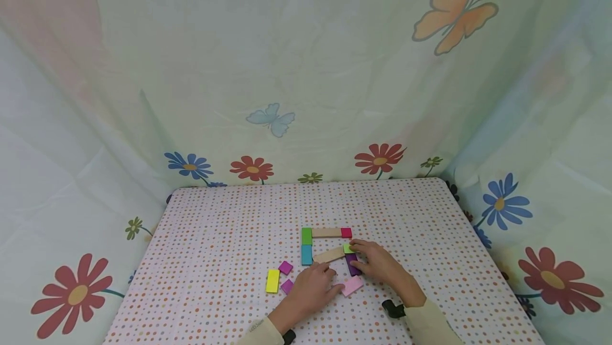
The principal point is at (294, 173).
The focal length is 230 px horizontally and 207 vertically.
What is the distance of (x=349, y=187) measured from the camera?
828 millimetres

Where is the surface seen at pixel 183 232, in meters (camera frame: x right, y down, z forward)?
(-0.369, 0.217, 0.758)

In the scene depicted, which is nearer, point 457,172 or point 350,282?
point 350,282

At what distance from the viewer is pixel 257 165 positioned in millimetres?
767

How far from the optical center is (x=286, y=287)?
1.985 ft

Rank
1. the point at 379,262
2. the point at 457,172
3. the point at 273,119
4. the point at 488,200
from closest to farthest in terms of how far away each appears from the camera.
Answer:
the point at 379,262
the point at 273,119
the point at 488,200
the point at 457,172

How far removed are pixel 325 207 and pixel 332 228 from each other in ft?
0.295

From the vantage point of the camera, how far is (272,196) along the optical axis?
0.835 metres

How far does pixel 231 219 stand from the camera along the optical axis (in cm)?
77.9

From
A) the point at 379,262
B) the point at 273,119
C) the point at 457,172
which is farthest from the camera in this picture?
the point at 457,172

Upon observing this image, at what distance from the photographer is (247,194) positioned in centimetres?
84.9

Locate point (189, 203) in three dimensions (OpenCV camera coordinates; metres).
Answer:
(-0.389, 0.123, 0.846)

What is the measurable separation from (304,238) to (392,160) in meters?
0.393

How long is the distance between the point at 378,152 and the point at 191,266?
2.236ft

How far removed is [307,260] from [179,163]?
0.541 m

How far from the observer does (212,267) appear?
0.666m

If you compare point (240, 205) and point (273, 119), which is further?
point (240, 205)

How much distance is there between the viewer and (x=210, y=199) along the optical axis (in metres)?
0.846

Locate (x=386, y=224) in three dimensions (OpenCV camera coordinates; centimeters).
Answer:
(29.0, 17.8, 71.2)

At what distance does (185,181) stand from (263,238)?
39.3 centimetres

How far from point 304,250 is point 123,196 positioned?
55.3cm

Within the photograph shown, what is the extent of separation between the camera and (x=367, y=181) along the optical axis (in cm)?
84.0
